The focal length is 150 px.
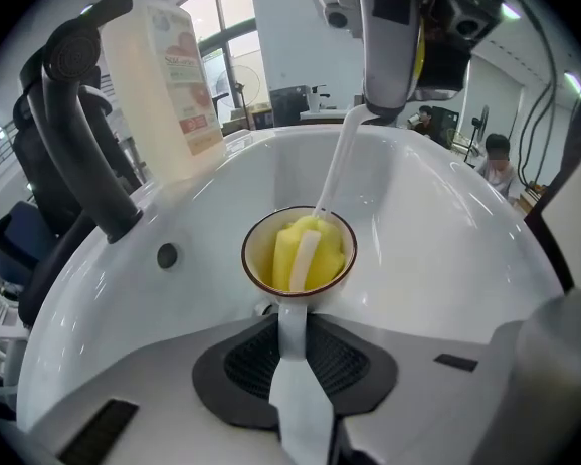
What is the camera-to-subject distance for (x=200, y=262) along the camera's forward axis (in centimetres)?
13.9

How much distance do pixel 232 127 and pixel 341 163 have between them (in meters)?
3.70

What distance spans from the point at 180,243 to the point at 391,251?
236mm

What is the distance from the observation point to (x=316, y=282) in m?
0.10

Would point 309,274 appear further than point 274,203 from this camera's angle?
No

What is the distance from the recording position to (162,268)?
0.341ft

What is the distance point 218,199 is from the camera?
0.17m

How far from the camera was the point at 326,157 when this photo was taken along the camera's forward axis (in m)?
0.26

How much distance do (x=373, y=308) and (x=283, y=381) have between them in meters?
0.12

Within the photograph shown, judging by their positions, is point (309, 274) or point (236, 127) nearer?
point (309, 274)

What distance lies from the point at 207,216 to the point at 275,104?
3.04m

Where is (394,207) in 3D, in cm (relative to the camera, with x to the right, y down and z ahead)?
(14.9, -3.8, 19.2)

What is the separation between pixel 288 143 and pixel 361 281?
0.26 metres

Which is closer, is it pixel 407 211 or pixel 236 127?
pixel 407 211

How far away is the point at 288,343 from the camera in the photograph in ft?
0.29

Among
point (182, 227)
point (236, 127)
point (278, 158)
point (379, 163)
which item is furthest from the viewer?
point (236, 127)

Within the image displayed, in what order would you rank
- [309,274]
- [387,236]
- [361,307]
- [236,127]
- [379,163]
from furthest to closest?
[236,127] → [379,163] → [387,236] → [361,307] → [309,274]

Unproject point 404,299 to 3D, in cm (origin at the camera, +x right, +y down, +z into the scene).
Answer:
(11.8, 6.8, 12.5)

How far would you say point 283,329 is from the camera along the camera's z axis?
9.2 cm

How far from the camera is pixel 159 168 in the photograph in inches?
5.57

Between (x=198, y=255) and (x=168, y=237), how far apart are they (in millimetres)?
36

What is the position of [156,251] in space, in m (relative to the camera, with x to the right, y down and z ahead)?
(-0.110, 0.014, 0.100)

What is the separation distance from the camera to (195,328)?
0.12m
